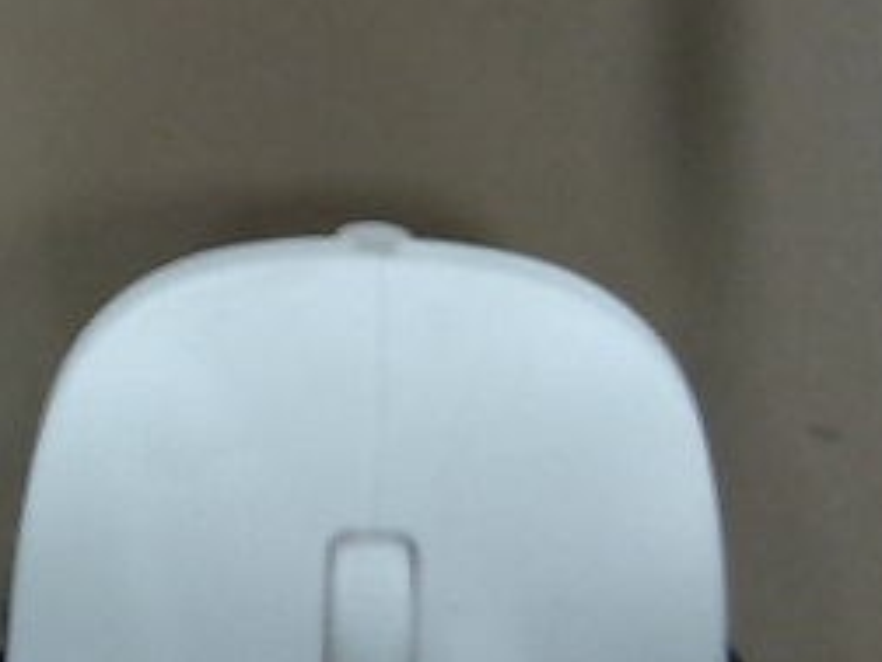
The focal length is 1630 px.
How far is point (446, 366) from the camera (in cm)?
12.9
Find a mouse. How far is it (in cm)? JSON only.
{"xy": [369, 492], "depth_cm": 12.9}
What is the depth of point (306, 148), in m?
0.141
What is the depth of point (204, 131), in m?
0.141
